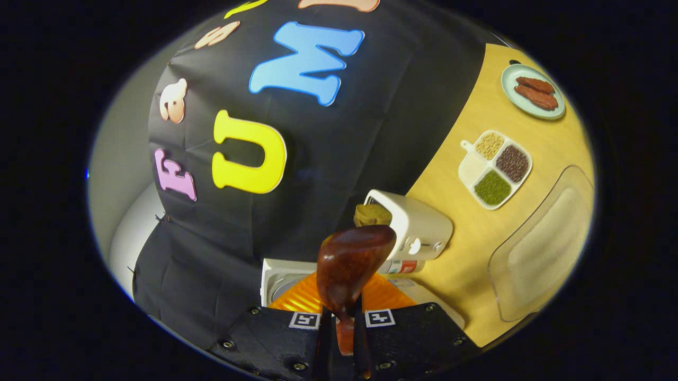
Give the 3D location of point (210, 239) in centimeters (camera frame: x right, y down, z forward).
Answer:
(-73.4, 29.0, 72.3)

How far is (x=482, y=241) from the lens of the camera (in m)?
0.250

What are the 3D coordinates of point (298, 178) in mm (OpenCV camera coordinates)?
(-144, -61, 576)

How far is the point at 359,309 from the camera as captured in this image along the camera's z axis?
0.076m

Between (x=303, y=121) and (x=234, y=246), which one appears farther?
(x=234, y=246)

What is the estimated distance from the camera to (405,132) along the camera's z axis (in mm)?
485

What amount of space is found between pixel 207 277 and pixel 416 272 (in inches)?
49.56

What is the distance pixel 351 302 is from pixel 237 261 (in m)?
0.984

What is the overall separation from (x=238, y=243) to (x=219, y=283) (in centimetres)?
52.5

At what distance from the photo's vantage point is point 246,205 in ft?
2.084

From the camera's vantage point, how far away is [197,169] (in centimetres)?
52.9

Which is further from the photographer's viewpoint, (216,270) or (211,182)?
(216,270)

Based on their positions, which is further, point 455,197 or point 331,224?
point 331,224

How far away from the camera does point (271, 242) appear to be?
73.7 cm

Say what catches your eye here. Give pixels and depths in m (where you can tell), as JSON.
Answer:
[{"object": "clear tray", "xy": [540, 248]}, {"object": "pale wooden table", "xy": [461, 211], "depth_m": 0.332}, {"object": "chopstick holder", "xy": [418, 227], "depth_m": 0.281}, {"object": "wooden spoon", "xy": [349, 264], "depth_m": 0.070}, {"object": "open rice cooker", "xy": [278, 278], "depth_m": 0.269}]

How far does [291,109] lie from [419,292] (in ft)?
2.085

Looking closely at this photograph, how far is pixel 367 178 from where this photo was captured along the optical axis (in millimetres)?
580

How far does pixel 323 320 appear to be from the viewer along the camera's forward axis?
0.065m
